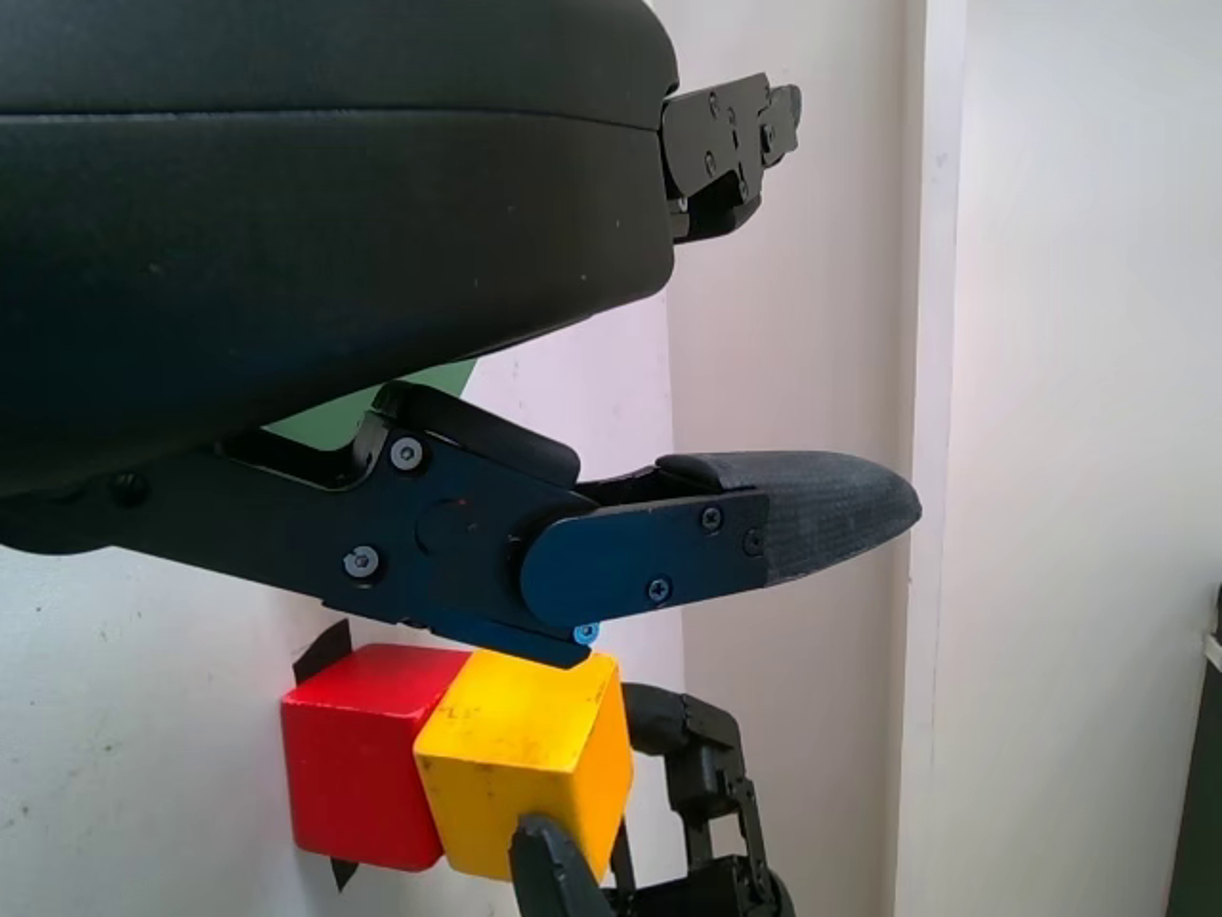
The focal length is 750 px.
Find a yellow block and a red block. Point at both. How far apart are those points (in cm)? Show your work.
Yellow block: pixel (566, 768), depth ≈ 18.0 cm
Red block: pixel (354, 721), depth ≈ 19.7 cm
Gap across the image ≈ 5.7 cm
Depth gap = 19.7 - 18.0 = 1.7 cm
Distance = sqrt(gap across the image^2 + depth gap^2) = sqrt(5.7^2 + 1.7^2) = 5.9 cm
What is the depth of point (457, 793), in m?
0.189
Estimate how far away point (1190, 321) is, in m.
0.593
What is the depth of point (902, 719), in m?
0.646
